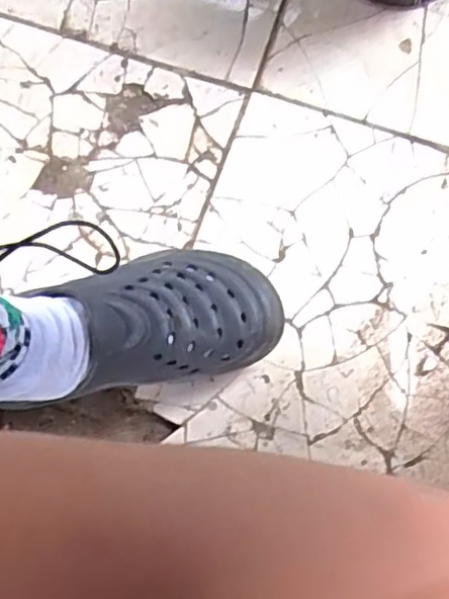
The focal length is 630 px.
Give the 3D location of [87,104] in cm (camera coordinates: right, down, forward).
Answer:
(-13.0, -18.8, 62.6)

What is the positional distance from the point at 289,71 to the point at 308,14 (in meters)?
0.06

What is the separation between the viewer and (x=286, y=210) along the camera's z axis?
1.913ft

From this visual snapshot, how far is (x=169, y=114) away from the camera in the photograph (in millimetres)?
618

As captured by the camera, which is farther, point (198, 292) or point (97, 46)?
point (97, 46)

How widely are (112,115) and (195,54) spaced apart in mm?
101

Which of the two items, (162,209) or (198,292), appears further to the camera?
(162,209)

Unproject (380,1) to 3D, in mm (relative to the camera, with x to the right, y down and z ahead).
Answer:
(150, -285, 589)

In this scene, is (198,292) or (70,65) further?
(70,65)

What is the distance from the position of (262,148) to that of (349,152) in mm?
82

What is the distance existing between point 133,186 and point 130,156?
3.2 cm

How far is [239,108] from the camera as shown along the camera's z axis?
1.981ft

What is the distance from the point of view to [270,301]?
525 mm

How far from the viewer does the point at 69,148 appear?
0.62 m

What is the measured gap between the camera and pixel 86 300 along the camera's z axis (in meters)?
0.51

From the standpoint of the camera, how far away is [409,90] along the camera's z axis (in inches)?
23.13

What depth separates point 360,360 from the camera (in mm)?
549

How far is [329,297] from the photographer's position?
1.857 ft

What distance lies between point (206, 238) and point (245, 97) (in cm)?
14.1

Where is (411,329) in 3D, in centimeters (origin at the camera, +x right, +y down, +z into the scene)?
(16.6, 2.6, 55.0)

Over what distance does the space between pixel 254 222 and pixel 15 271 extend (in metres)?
0.22
